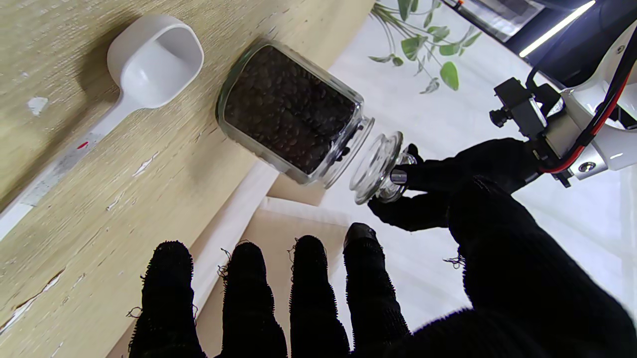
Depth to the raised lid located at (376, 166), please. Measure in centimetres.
29.3 cm
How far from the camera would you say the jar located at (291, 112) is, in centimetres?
25.2 cm
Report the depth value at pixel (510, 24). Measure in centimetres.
265.5 cm
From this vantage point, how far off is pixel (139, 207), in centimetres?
24.8 cm
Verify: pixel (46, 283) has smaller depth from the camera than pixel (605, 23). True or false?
True
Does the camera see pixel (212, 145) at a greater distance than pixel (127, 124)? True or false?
True
